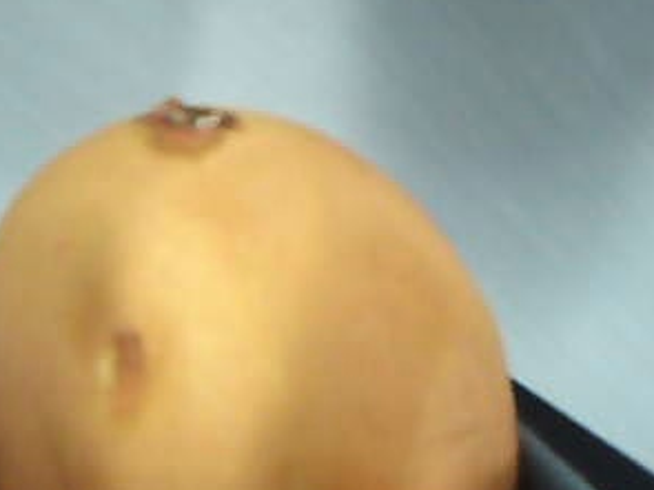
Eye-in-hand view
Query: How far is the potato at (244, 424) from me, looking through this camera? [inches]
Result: The depth is 3.3 inches.
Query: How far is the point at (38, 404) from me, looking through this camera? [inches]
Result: The depth is 3.6 inches.
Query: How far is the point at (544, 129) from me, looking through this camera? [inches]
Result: The depth is 9.0 inches.
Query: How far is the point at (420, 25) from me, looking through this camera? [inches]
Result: The depth is 8.9 inches.
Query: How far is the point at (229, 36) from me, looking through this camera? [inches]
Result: The depth is 9.0 inches.
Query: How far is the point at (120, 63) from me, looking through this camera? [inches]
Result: The depth is 9.1 inches.
